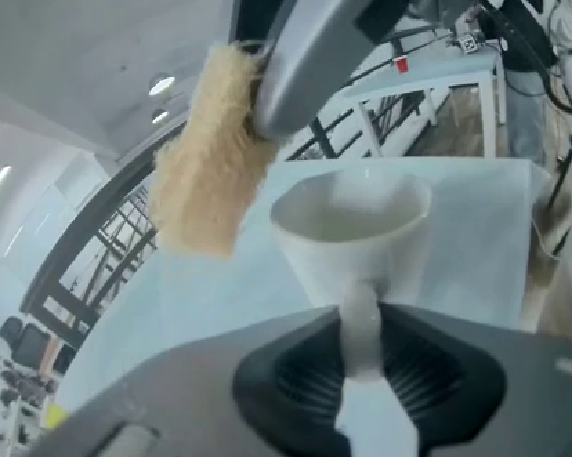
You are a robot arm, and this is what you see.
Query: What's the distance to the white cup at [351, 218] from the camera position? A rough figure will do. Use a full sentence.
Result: The white cup at [351, 218] is at a depth of 15 centimeters.
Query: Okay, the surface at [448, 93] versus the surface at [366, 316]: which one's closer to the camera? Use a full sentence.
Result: Measured from the camera, the closer of the surface at [448, 93] and the surface at [366, 316] is the surface at [366, 316].
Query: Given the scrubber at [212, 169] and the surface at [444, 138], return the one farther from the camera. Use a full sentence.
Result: Of the scrubber at [212, 169] and the surface at [444, 138], the camera is farther from the surface at [444, 138].
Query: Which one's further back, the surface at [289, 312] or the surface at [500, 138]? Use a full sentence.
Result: Of the surface at [289, 312] and the surface at [500, 138], the more distant from the viewpoint is the surface at [500, 138].
